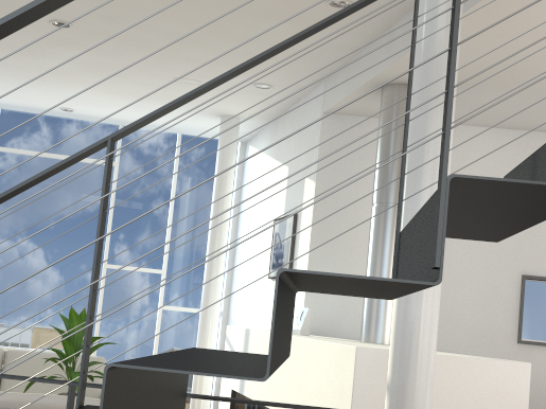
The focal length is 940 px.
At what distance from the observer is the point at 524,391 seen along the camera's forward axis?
378 cm

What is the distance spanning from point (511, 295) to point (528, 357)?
0.38 m

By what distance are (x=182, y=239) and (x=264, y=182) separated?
117 cm

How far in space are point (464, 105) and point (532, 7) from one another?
1.64 meters

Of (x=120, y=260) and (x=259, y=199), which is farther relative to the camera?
(x=120, y=260)

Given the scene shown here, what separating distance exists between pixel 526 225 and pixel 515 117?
3.63 meters

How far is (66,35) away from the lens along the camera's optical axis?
5.38 m

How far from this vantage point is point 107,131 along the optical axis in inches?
313

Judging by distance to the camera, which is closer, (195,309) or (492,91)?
(492,91)

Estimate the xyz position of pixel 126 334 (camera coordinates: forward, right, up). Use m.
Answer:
(7.82, -1.22, -1.08)

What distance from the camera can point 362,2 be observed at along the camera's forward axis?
7.74ft

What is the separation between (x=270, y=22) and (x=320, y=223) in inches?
55.9

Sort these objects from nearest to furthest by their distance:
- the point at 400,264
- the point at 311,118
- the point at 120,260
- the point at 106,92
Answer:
the point at 400,264 → the point at 311,118 → the point at 106,92 → the point at 120,260

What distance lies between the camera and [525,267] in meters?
5.61

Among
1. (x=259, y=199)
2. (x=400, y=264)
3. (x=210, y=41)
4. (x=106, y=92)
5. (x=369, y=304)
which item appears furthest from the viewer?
(x=259, y=199)

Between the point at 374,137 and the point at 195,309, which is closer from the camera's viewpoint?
the point at 374,137

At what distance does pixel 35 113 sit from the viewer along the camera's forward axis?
782 centimetres

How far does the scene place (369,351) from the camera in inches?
144

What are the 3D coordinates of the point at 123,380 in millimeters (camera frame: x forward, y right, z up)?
(1541, -245, -289)

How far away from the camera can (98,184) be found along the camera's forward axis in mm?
7879

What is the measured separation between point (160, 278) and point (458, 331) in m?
3.12

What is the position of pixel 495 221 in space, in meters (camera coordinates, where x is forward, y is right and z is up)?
(1.92, 0.45, -0.04)

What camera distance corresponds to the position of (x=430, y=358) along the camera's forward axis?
297 cm
